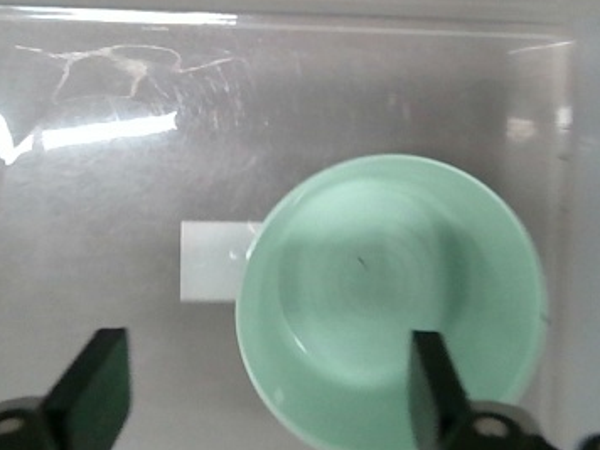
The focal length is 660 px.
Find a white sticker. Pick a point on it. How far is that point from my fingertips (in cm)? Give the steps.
Where the fingertips would meet: pixel (267, 383), depth ~ 16.4 cm
White sticker: pixel (206, 260), depth ~ 28.8 cm
Ahead = object depth - fingertip depth = 28.8 - 16.4 = 12.4 cm
Right of the fingertips ~ -3.5 cm
Down from the fingertips ~ -0.8 cm
Total distance = sqrt(ahead**2 + right**2 + down**2) = sqrt(12.4**2 + (-3.5)**2 + (-0.8)**2) = 12.9 cm
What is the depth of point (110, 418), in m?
0.14
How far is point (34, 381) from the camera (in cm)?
28.5
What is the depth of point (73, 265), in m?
0.28
